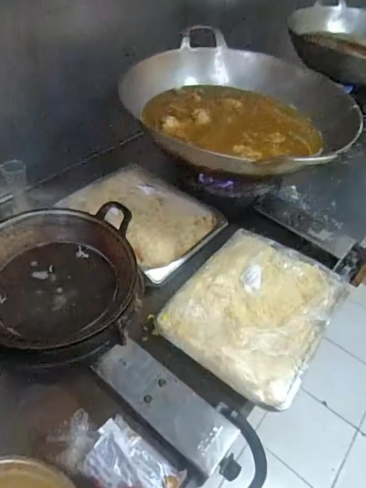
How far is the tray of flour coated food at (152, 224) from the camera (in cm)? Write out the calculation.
Opposite edges: (55, 204), (227, 223)
Physical span ≈ 39.8 cm
Span in the image = √((227 − 55)² + (223 − 204)²) = 173 px
Focal length ≈ 370 px
Depth = focal length × physical span / span in the image = 370 × 39.8 / 173 = 85.1 cm
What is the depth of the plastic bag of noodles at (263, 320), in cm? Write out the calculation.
Opposite edges: (157, 315), (297, 390)
Physical span ≈ 32.4 cm
Span in the image = √((297 − 157)² + (390 − 315)²) = 159 px
Depth = focal length × physical span / span in the image = 370 × 32.4 / 159 = 75.4 cm
